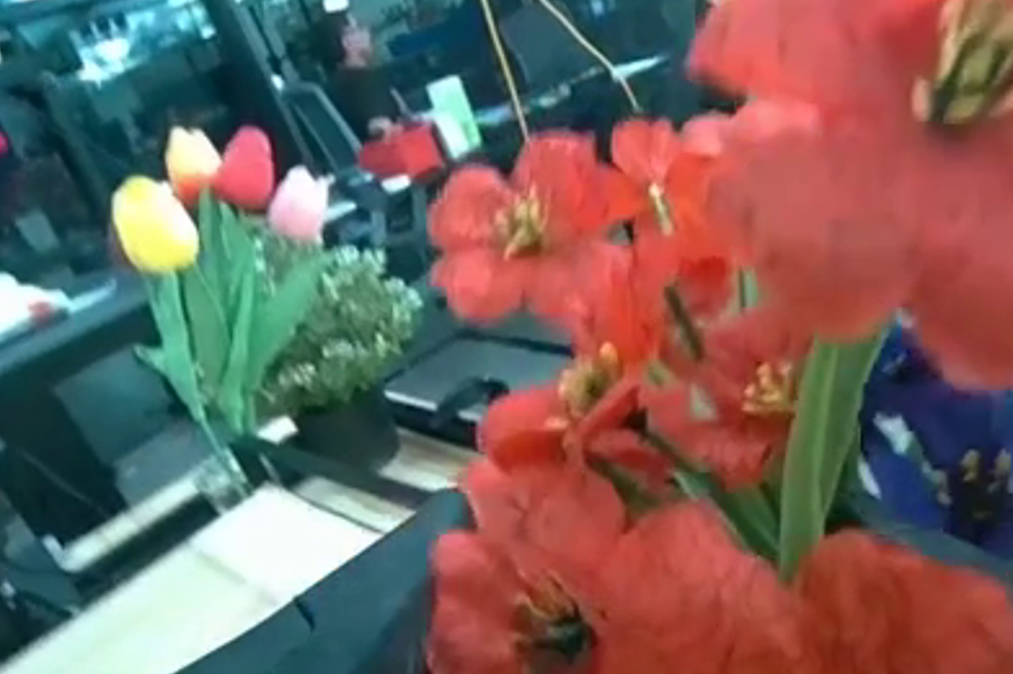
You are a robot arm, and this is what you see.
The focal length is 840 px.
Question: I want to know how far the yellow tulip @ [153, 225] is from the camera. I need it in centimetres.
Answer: Approximately 39.5 cm

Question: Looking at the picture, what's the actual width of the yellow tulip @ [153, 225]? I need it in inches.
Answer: Approximately 1.3 in

